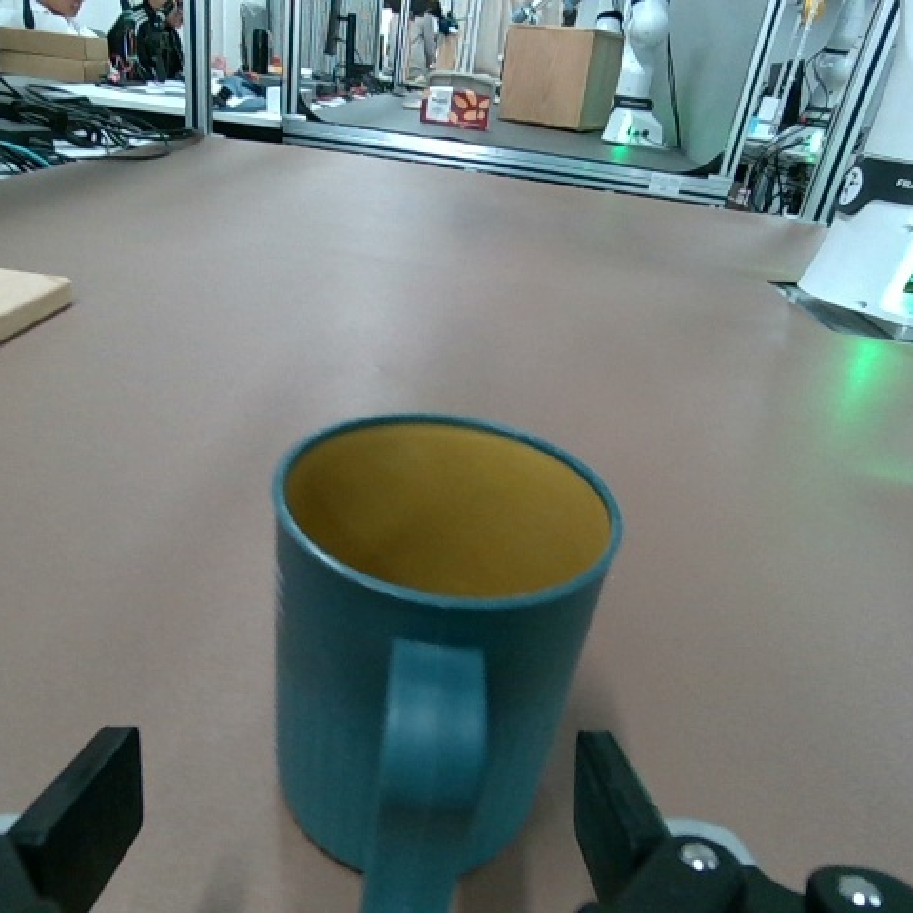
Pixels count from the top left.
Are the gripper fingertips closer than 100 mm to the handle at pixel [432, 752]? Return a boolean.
True
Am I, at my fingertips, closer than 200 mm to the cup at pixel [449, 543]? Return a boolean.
True
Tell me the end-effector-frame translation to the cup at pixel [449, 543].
Right: 23 mm / up: 35 mm / forward: 52 mm
